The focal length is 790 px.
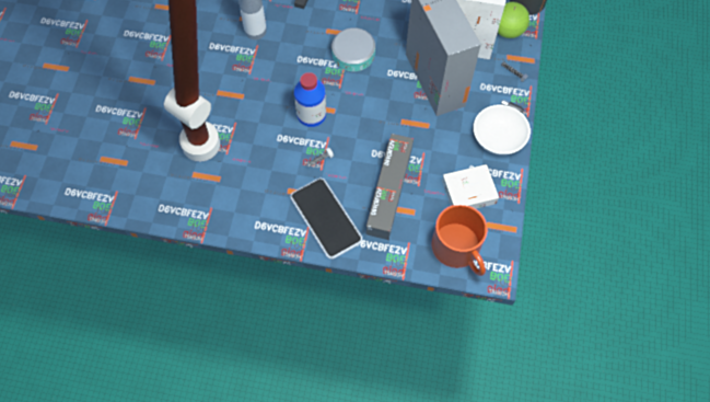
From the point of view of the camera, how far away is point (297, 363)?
7.034 ft

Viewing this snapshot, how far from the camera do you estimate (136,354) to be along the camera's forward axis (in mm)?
2149

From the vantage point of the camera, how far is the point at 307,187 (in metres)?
1.454

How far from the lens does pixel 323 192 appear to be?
1.451 metres

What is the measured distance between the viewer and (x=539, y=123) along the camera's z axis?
245.2 cm

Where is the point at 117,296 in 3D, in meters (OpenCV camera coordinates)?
(-0.668, 0.268, 2.216)

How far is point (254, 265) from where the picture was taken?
7.403 feet

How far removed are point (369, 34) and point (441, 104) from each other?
211mm

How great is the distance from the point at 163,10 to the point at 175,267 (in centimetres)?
86.3

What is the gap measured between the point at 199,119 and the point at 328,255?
327 mm

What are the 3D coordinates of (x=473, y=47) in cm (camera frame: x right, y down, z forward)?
(19.9, -25.9, 135.0)

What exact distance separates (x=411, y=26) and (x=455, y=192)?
32.1cm

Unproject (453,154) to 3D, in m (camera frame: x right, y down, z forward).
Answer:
(0.183, -0.086, 1.493)

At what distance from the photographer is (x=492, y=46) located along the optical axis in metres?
1.541

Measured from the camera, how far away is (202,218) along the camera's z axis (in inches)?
56.56

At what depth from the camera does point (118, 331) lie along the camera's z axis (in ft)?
7.135
